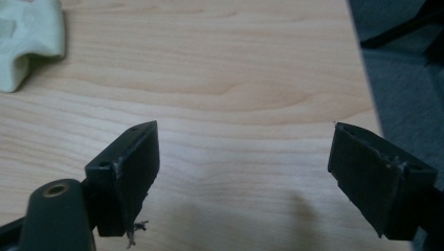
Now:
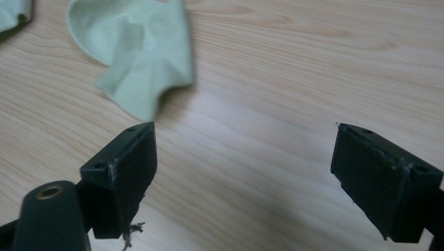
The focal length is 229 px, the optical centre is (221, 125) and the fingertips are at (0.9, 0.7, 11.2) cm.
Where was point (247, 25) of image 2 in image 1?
[121, 14]
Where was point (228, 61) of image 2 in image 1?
[102, 39]
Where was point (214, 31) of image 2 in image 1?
[91, 21]
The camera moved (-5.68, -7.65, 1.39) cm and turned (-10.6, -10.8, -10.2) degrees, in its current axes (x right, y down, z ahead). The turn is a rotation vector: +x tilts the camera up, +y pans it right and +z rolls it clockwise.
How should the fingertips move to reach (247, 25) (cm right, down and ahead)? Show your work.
In image 1: (121, 14)
Lens distortion: small
Without the rotation = (121, 14) rotated by (10.6, 10.8, 10.2) degrees = (186, -49)
Disparity in y = -49 − 25 = -74 px
Pixels from centre = -49 − 125 = -174 px
Depth = (focal length × move down − pixels from centre × move ahead) ÷ disparity = (229 × (-7.65) − (-174) × 1.39) ÷ (-74) = (-1751.85 − (-241.86)) ÷ (-74) = -1509.99 ÷ (-74) = 20.4 cm
Right of the camera = (x − centre x) × depth ÷ focal length = (247 − 221) × 20.4 ÷ 229 = 2.3 cm
Down from the camera = (y − centre y) × depth ÷ focal length = (25 − 125) × 20.4 ÷ 229 = -8.9 cm
Offset = (right, down, depth) − fingertips = (2.3, -8.9, 20.4) − (0.9, 0.7, 11.2) = (1.4, -9.6, 9.2) cm
Would the fingertips close on that exact spot? no
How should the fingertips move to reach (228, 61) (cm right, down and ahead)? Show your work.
In image 1: (102, 39)
Lens distortion: small
Without the rotation = (102, 39) rotated by (10.6, 10.8, 10.2) degrees = (165, -22)
Disparity in y = -22 − 61 = -83 px
Pixels from centre = -22 − 125 = -147 px
Depth = (focal length × move down − pixels from centre × move ahead) ÷ disparity = (229 × (-7.65) − (-147) × 1.39) ÷ (-83) = (-1751.85 − (-204.33)) ÷ (-83) = -1547.52 ÷ (-83) = 18.6 cm
Right of the camera = (x − centre x) × depth ÷ focal length = (228 − 221) × 18.6 ÷ 229 = 0.6 cm
Down from the camera = (y − centre y) × depth ÷ focal length = (61 − 125) × 18.6 ÷ 229 = -5.2 cm
Offset = (right, down, depth) − fingertips = (0.6, -5.2, 18.6) − (0.9, 0.7, 11.2) = (-0.3, -5.9, 7.4) cm
Would the fingertips close on that exact spot? no
